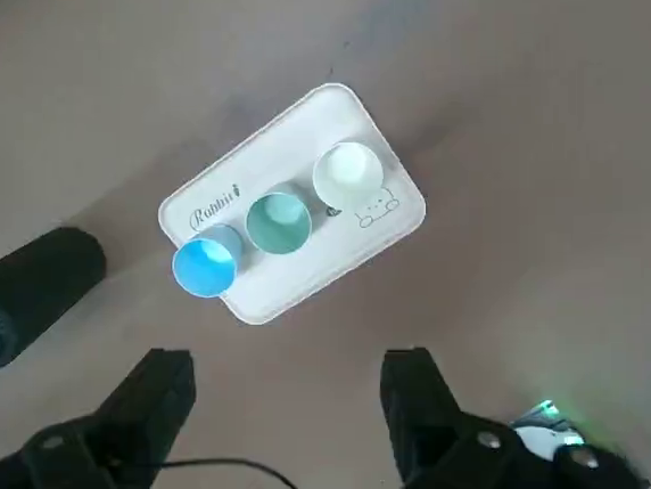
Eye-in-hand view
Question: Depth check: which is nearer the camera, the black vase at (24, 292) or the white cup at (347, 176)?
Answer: the black vase

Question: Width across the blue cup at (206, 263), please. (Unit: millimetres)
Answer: about 95 millimetres

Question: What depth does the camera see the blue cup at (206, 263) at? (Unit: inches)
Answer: about 22.6 inches

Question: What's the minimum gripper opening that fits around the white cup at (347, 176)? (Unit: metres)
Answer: about 0.088 metres

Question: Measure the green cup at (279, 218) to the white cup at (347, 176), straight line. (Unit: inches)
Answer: about 4.1 inches

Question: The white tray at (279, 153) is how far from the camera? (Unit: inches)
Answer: about 22.1 inches

